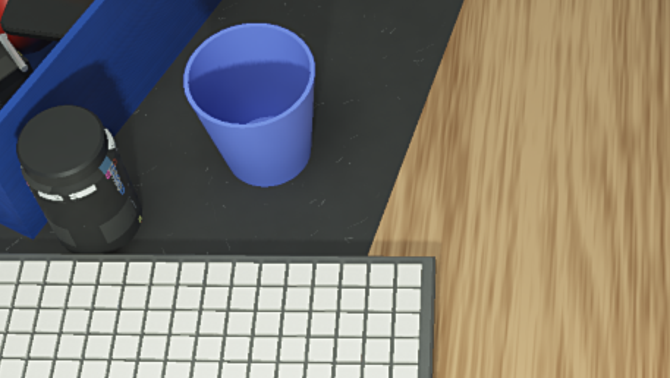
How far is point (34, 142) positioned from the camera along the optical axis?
33.79 inches

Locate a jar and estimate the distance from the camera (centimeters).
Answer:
(79, 180), 85.3 centimeters

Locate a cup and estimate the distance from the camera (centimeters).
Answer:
(255, 91), 96.0 centimeters

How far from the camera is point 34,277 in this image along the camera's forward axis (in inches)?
35.84

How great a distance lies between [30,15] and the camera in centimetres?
96.5

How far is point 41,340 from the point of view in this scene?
0.88 metres

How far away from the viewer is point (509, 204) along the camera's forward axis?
3.027 ft

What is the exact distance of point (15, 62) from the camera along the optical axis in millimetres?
935

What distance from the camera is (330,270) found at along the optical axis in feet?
2.92
